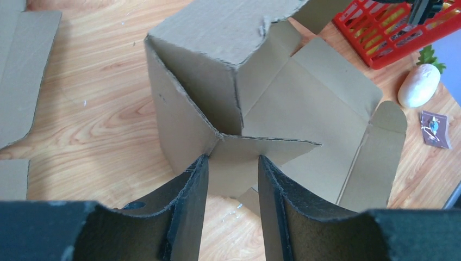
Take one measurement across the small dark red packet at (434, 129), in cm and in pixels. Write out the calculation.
Real span: about 7.2 cm
Edges: (433, 113), (437, 147)
Span in pixels = sqrt((437 - 433)^2 + (147 - 113)^2) = 34 px
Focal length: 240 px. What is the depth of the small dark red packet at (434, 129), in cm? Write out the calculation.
Depth = focal length * real span / span in pixels = 240 * 7.2 / 34 = 50.8 cm
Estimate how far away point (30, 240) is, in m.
0.030
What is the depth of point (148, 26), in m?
0.328
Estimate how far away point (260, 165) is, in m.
0.137
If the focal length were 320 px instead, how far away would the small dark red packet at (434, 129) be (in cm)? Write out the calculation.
Depth = focal length * real span / span in pixels = 320 * 7.2 / 34 = 67.8 cm
